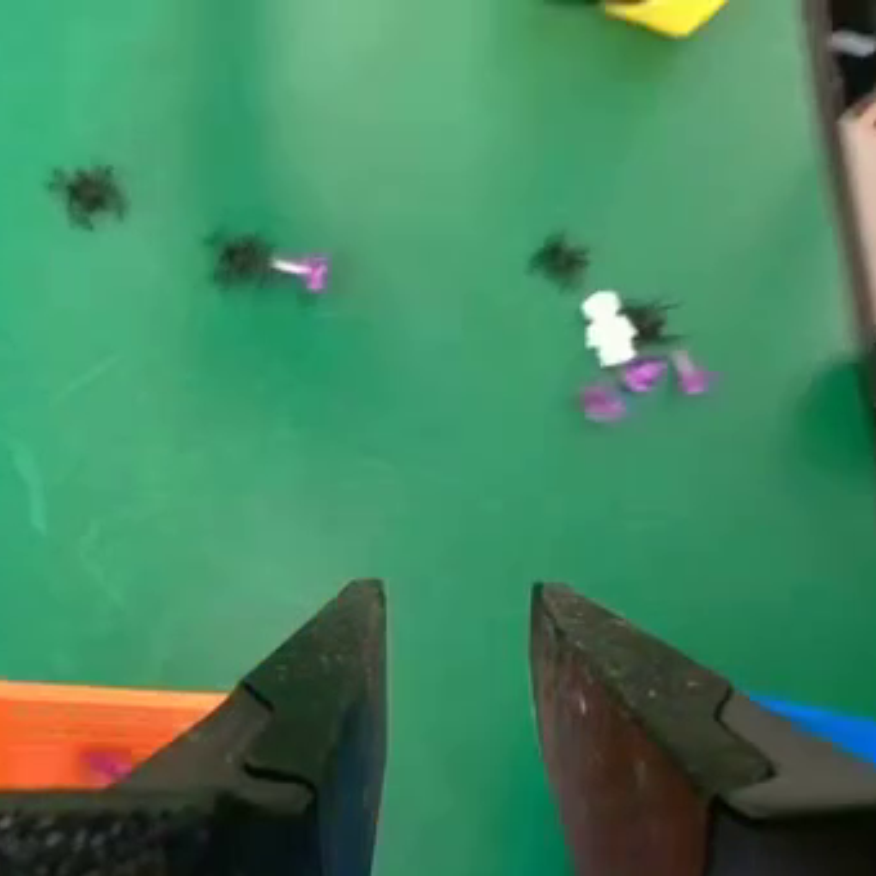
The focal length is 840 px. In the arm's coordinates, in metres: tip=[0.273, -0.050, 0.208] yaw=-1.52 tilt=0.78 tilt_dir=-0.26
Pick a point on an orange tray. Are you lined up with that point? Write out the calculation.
Orange tray: pixel (14, 735)
Where the gripper would land if it went straight down: (248, 737)
Gap right in the image ~ -0.076 m
Gap up in the image ~ -0.002 m
Image right, in the arm's axes = (cos(yaw), sin(yaw)) = (cos(-1.52), sin(-1.52)) = (0.051, -0.999)
Image up, in the arm's axes = (-sin(yaw), cos(yaw)) = (0.999, 0.051)
Move = gap right * image right + gap up * image up = -0.076 * (0.051, -0.999) + (-0.002) * (0.999, 0.051) = (-0.006, 0.076) m
New position = tip + move = (0.273, -0.050) + (-0.006, 0.076) = (0.267, 0.026) m
Length of the move = sqrt((-0.006)**2 + 0.076**2) = 0.076 m
Lined up (within 0.02 m)? 0.076 >= 0.02, so no
